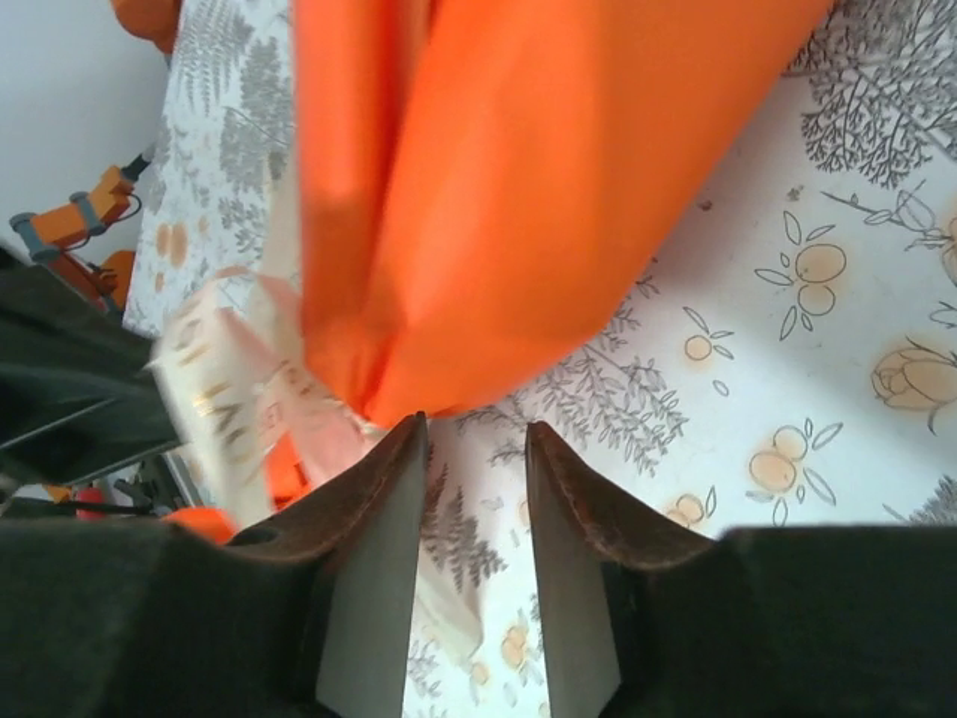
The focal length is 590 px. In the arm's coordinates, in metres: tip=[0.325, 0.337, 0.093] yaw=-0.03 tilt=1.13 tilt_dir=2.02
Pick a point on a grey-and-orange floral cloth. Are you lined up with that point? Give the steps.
Grey-and-orange floral cloth: at (838, 376)
Going straight down, the gripper lands at: (631, 421)
Offset right in the image ≈ 0.065 m
Offset up in the image ≈ 0.015 m
Image right, in the arm's axes = (cos(yaw), sin(yaw)) = (cos(-0.03), sin(-0.03)) = (1.000, -0.030)
Image up, in the arm's axes = (-sin(yaw), cos(yaw)) = (0.030, 1.000)
Move = offset right × image right + offset up × image up = 0.065 × (1.000, -0.030) + 0.015 × (0.030, 1.000) = (0.065, 0.013) m
New position = tip + move = (0.325, 0.337) + (0.065, 0.013) = (0.390, 0.350) m
Distance to move = √(0.065² + 0.013²) = 0.066 m
Lined up (within 0.02 m)? 0.066 ≥ 0.02, so no
